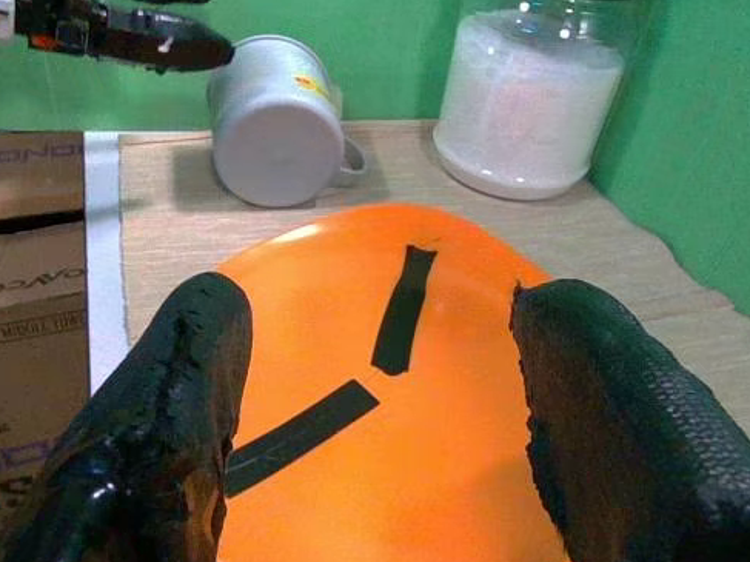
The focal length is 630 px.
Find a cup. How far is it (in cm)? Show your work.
Pixel: (284, 150)
Opposite edges: (237, 43), (306, 201)
Apparent span = sqrt((306 - 237)^2 + (201 - 43)^2) = 172 px
Real span: about 11.0 cm
Distance from the camera = focal length * real span / apparent span = 630 * 11.0 / 172 = 40.3 cm
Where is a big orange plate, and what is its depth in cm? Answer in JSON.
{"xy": [404, 522], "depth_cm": 23.6}
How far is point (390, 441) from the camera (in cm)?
26.5
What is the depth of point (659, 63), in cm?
38.9
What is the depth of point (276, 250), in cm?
34.9
